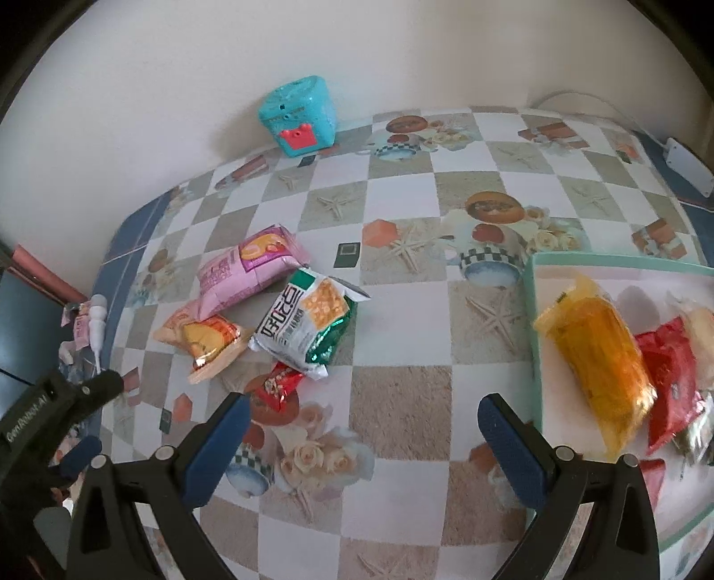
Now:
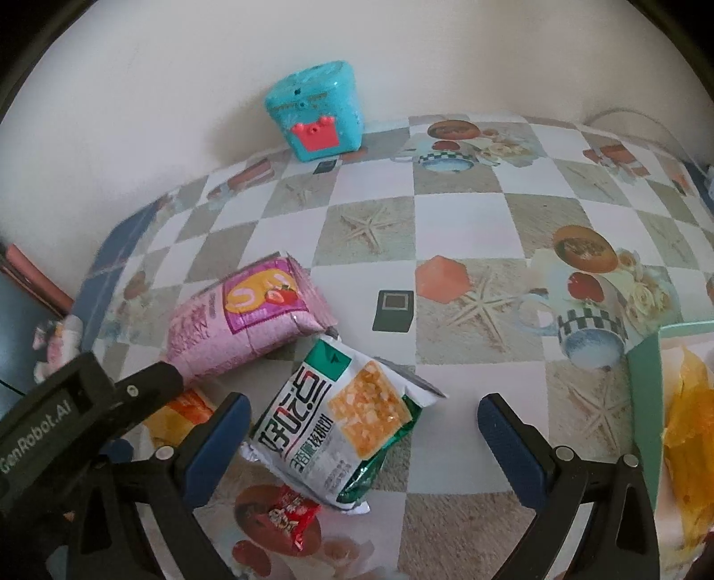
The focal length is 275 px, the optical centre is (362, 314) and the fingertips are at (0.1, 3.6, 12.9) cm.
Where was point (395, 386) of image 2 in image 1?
[339, 290]
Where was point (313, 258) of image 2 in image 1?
[297, 227]
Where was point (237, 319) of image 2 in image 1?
[249, 263]
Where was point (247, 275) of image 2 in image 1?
[255, 238]
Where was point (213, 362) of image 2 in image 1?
[233, 291]
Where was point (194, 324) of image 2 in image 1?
[220, 269]
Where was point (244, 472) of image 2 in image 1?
[250, 368]
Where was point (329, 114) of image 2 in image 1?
[307, 122]
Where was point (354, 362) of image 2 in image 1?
[317, 279]
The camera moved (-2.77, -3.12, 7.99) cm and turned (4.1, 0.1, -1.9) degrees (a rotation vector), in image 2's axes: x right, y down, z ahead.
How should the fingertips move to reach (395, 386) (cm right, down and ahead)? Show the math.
Match in image 1: (339, 290)
Lens distortion: small
Corrected for the turn = (339, 290) rotated by (-4.1, -0.1, 1.9) degrees = (339, 309)
Shift in y = 309 - 386 = -77 px
Pixels from centre = 309 - 314 = -5 px
Depth = (focal length * move down - pixels from centre * move ahead) / shift = (275 * (-3.12) - (-5) * 7.99) / (-77) = (-858 - (-39.95)) / (-77) = -818.05 / (-77) = 10.6 cm
Right of the camera = (x - centre x) * depth / focal length = (395 - 362) * 10.6 / 275 = 1.3 cm
Down from the camera = (y - centre y) * depth / focal length = (386 - 314) * 10.6 / 275 = 2.8 cm
Offset = (right, down, depth) - fingertips = (1.3, 2.8, 10.6) - (0.1, 3.6, 12.9) = (1.2, -0.8, -2.3) cm
Is that point where the fingertips would close? maybe
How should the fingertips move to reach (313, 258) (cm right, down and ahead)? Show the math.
Match in image 1: (297, 227)
Lens distortion: too large to triangulate
Depth by eye: about 17.8 cm
Right of the camera = (x - centre x) * depth / focal length = (313 - 362) * 17.8 / 275 = -3.2 cm
Down from the camera = (y - centre y) * depth / focal length = (258 - 314) * 17.8 / 275 = -3.6 cm
Offset = (right, down, depth) - fingertips = (-3.2, -3.6, 17.8) - (0.1, 3.6, 12.9) = (-3.3, -7.2, 4.9) cm
Is that point where the fingertips would close? no
